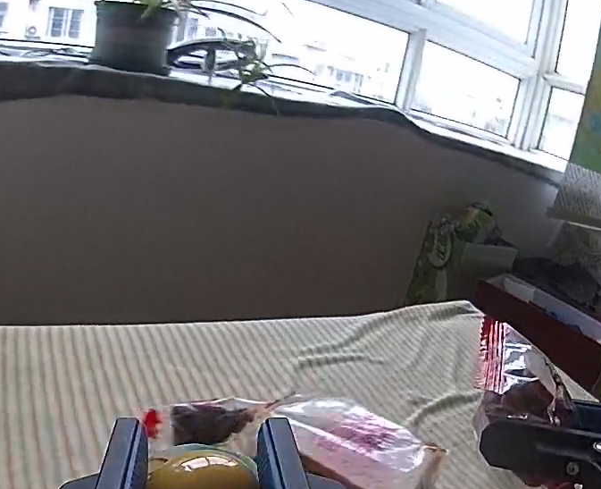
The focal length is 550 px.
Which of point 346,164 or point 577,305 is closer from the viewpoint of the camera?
point 346,164

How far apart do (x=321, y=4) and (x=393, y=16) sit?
0.289m

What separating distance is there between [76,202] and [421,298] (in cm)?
74.4

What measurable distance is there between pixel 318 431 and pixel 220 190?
2.051ft

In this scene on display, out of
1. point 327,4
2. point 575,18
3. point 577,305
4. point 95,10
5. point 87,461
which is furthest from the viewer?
point 575,18

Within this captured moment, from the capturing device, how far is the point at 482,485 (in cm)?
35.5

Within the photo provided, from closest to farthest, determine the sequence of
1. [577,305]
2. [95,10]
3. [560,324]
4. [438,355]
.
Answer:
[438,355], [95,10], [560,324], [577,305]

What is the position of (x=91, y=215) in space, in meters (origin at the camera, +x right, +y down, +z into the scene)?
(-0.316, -0.047, 0.794)

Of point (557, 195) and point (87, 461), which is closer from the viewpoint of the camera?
point (87, 461)

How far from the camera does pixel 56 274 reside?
2.611 feet

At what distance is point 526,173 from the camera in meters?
1.255

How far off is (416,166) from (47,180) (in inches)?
27.27

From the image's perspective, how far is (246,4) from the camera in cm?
158.1

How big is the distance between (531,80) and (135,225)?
203.1cm

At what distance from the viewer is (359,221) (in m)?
1.060

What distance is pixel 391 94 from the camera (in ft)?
6.426

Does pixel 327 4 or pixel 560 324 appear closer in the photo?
pixel 560 324

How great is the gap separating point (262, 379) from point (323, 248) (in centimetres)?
62.5

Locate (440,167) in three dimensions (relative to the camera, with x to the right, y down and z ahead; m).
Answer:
(0.294, -0.161, 1.115)

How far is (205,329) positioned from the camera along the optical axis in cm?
47.7

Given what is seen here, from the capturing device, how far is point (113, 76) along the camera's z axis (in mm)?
745

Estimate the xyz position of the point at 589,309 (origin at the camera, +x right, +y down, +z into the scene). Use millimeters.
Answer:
(668, 131, 1129)

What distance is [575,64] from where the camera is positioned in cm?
217.7
